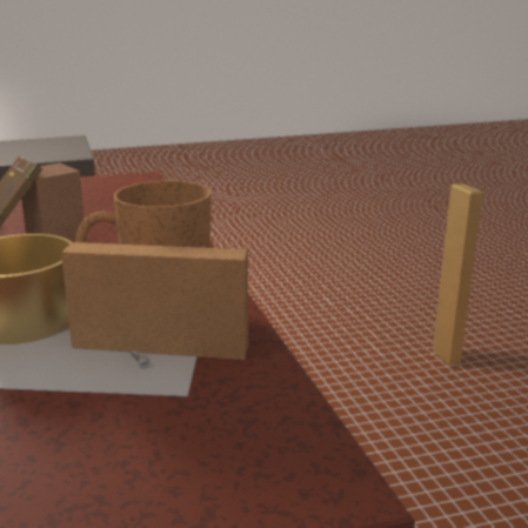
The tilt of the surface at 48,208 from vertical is 0°.
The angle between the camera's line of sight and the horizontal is 22°.
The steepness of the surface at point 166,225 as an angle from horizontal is 88°.
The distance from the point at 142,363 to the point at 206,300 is 2.9 inches.
